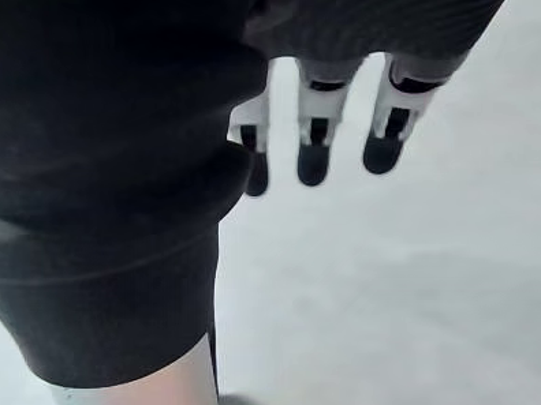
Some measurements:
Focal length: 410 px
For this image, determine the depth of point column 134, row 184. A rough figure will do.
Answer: From the viewpoint of this photo, point column 134, row 184 is 6 centimeters away.
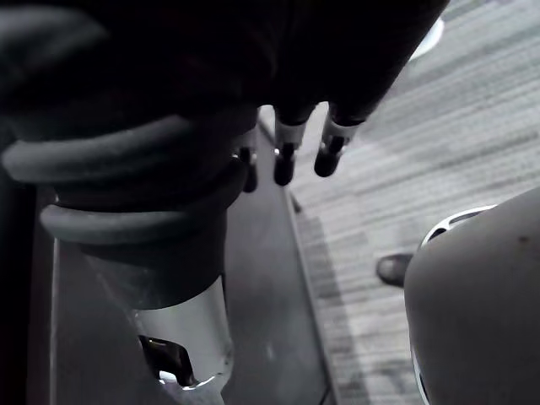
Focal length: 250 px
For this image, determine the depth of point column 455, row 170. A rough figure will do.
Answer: From the viewpoint of this photo, point column 455, row 170 is 54 centimeters away.
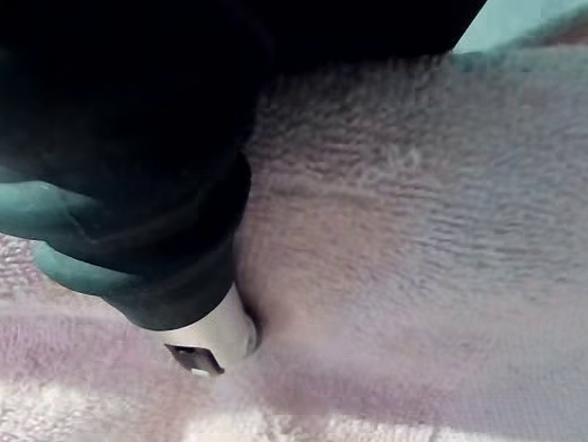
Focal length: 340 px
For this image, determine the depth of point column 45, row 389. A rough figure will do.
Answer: From the viewpoint of this photo, point column 45, row 389 is 9 centimeters away.
